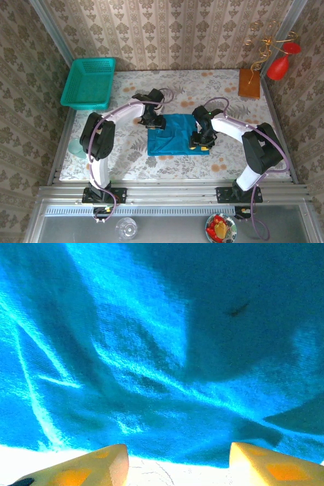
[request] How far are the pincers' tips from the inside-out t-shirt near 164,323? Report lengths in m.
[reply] 0.056
